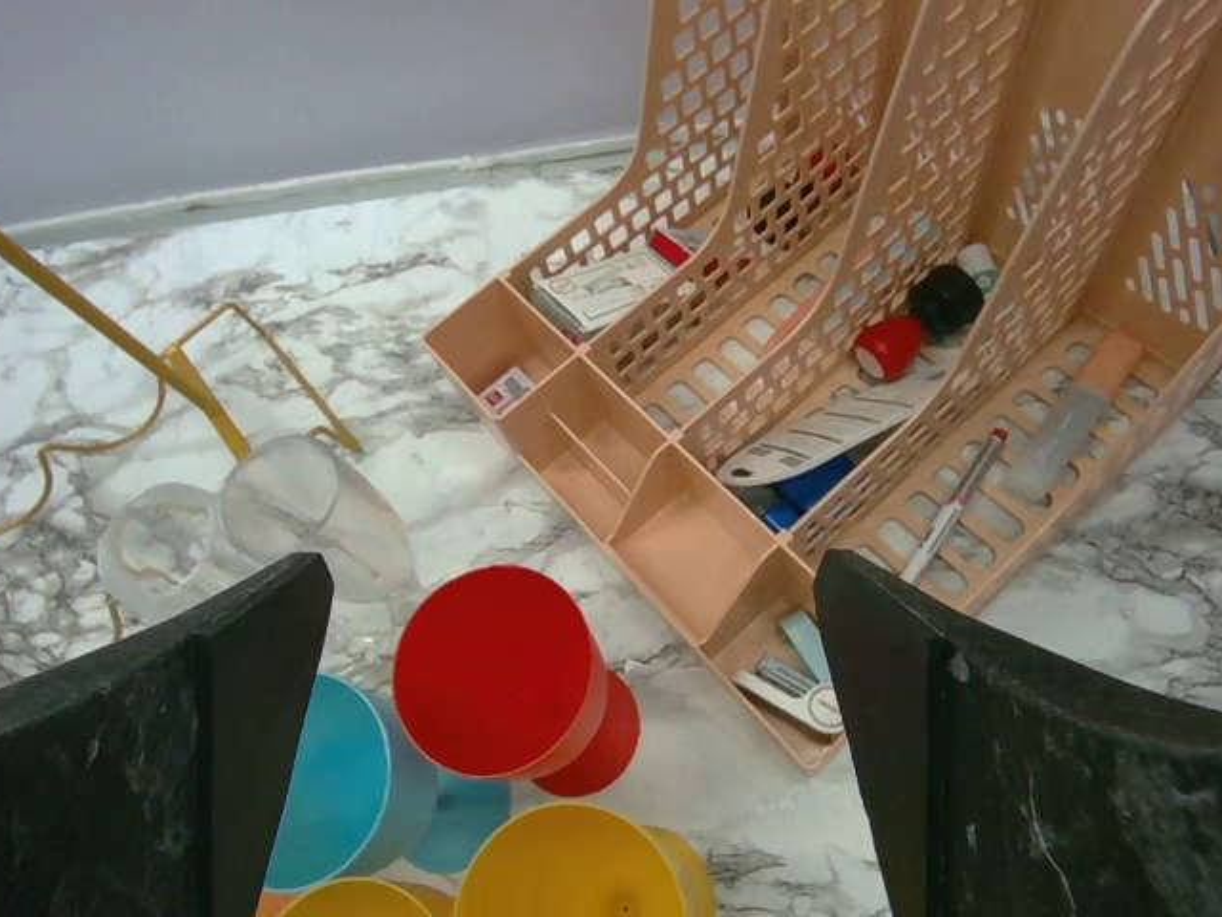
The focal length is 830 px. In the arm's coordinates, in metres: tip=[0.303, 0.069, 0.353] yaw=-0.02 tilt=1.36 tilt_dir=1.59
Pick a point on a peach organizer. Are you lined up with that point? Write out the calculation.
Peach organizer: pixel (1154, 142)
Going straight down, the gripper lands at: (722, 788)
Offset right in the picture ≈ 0.227 m
Offset up in the picture ≈ 0.251 m
Picture right, in the arm's axes = (cos(yaw), sin(yaw)) = (cos(-0.02), sin(-0.02)) = (1.000, -0.020)
Picture up, in the arm's axes = (-sin(yaw), cos(yaw)) = (0.020, 1.000)
Move = offset right × picture right + offset up × picture up = 0.227 × (1.000, -0.020) + 0.251 × (0.020, 1.000) = (0.232, 0.246) m
New position = tip + move = (0.303, 0.069) + (0.232, 0.246) = (0.535, 0.315) m
Length of the move = √(0.232² + 0.246²) = 0.338 m
Lined up (within 0.02 m)? 0.338 ≥ 0.02, so no
